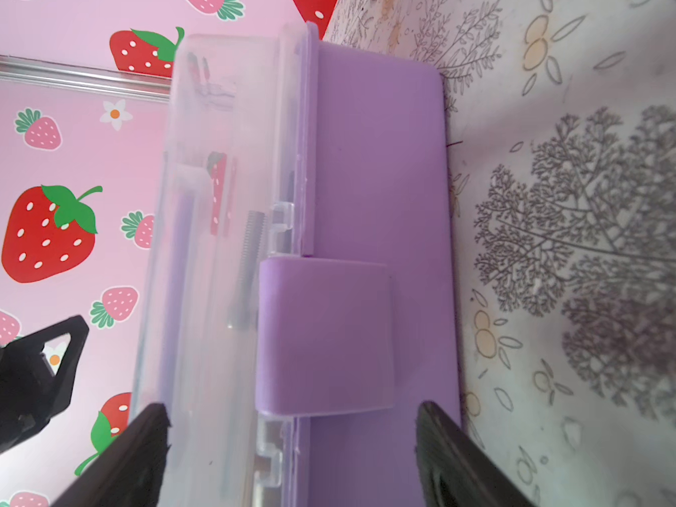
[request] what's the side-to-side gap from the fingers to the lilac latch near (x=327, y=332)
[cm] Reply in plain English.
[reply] The lateral offset of the lilac latch near (x=327, y=332) from the gripper fingertips is 1.4 centimeters to the right.
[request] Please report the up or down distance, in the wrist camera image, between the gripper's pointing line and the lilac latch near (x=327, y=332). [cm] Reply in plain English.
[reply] In the wrist camera image, the vertical offset of the lilac latch near (x=327, y=332) from the gripper's pointing line is 0.6 centimeters up.
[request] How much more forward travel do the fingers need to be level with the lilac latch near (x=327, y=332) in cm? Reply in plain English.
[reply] Along where the gripper points, the separation between its tips and the lilac latch near (x=327, y=332) is 2.7 centimeters.
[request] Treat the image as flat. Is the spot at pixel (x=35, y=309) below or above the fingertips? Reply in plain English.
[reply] In the image, the spot at pixel (x=35, y=309) is above the fingertips.
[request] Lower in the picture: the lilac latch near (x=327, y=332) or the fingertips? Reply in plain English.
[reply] In the picture, the fingertips appear lower than the lilac latch near (x=327, y=332).
